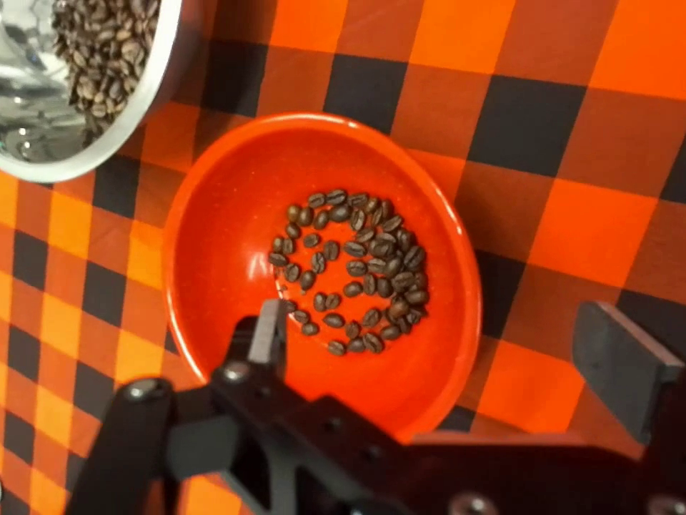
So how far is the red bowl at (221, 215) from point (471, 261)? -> 138 millimeters
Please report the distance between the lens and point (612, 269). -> 235 millimeters
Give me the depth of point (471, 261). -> 207 millimeters
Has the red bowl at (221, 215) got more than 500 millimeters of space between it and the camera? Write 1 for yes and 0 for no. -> 0
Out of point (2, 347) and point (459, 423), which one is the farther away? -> point (2, 347)
